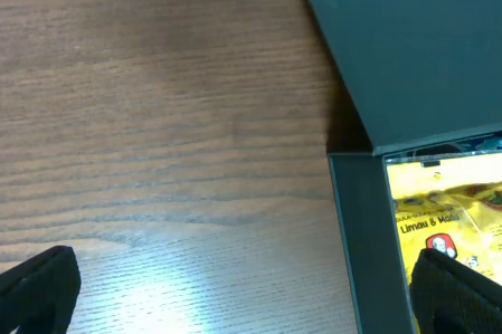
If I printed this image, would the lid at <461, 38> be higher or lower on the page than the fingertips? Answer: higher
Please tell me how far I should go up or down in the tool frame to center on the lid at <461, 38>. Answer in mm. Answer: up: 24
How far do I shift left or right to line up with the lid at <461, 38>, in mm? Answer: right: 154
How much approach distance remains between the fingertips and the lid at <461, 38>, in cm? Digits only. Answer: 18.7
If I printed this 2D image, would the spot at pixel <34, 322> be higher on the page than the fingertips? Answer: no
